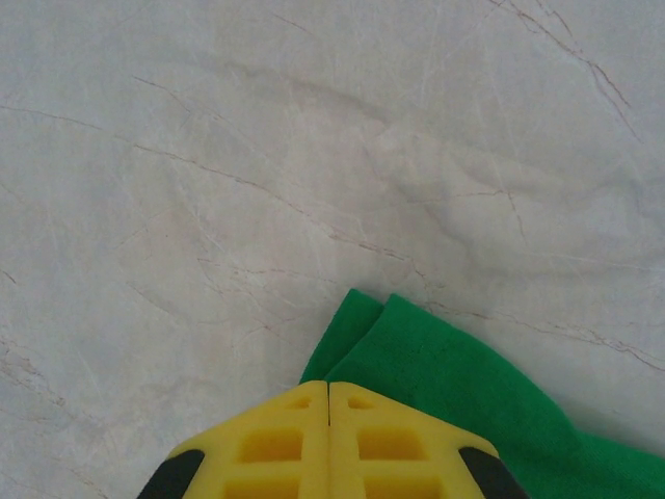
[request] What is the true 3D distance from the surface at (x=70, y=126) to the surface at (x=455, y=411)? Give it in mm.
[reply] about 161 millimeters
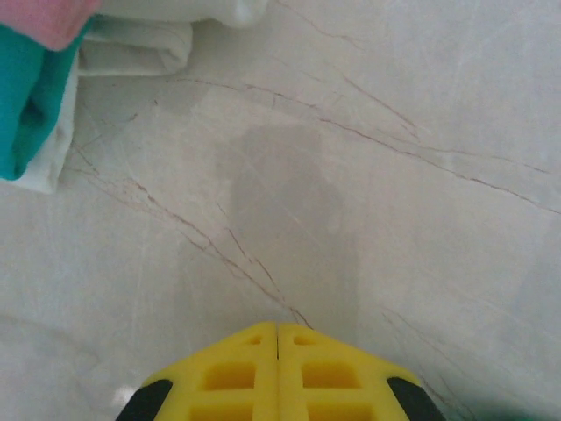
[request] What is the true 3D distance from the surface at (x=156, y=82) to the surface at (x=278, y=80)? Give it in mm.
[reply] about 32 millimeters
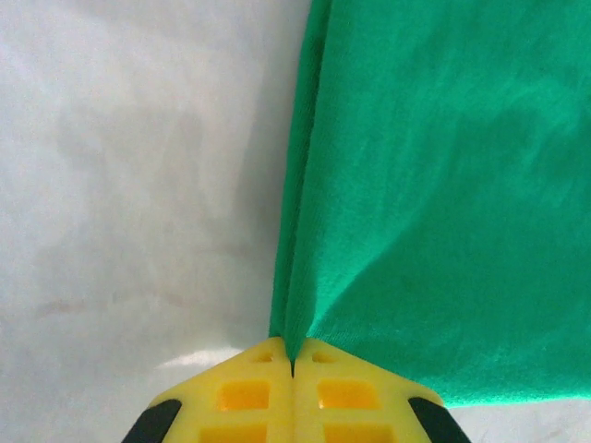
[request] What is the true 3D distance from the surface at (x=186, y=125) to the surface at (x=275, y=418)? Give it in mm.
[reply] about 71 millimeters
